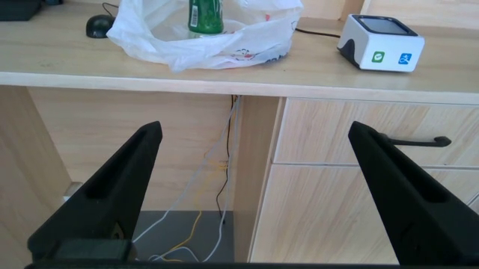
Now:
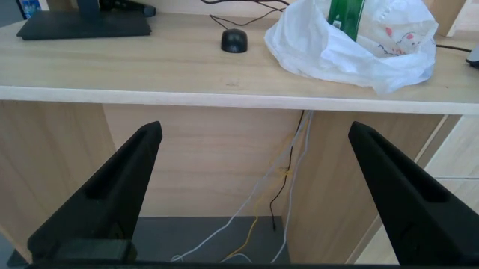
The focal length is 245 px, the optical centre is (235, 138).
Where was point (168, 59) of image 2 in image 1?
[17, 42]
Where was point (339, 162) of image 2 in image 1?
[247, 153]
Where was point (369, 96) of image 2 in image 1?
[188, 77]
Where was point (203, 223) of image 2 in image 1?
[151, 215]
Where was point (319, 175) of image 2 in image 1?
[242, 168]
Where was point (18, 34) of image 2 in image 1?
out of view
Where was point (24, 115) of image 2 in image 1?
out of view
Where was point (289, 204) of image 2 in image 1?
[233, 198]
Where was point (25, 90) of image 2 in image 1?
out of view
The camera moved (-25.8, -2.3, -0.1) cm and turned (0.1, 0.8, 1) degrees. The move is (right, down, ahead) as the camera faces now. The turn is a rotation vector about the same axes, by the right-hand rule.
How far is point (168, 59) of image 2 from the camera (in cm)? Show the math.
In image 1: (17, 42)
Lens distortion: small
Corrected for the turn = (17, 42) rotated by (-0.1, -0.8, -1) degrees = (9, 45)
Disparity in x = 9 - 168 = -159 px
Pixels from centre = 9 - 235 = -226 px
Depth = (focal length * move right - pixels from centre * move ahead) / disparity = (245 * (-25.8) - (-226) * (-0.1)) / (-159) = (-6321 - 22.6) / (-159) = -6343.6 / (-159) = 39.9 cm
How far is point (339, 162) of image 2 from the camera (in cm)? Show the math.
In image 1: (247, 153)
Lens distortion: small
Corrected for the turn = (247, 153) rotated by (-0.1, -0.8, -1) degrees = (244, 153)
Disparity in x = 244 - 339 = -95 px
Pixels from centre = 244 - 235 = 9 px
Depth = (focal length * move right - pixels from centre * move ahead) / disparity = (245 * (-25.8) - 9 * (-0.1)) / (-95) = (-6321 - (-0.9)) / (-95) = -6320.1 / (-95) = 66.5 cm
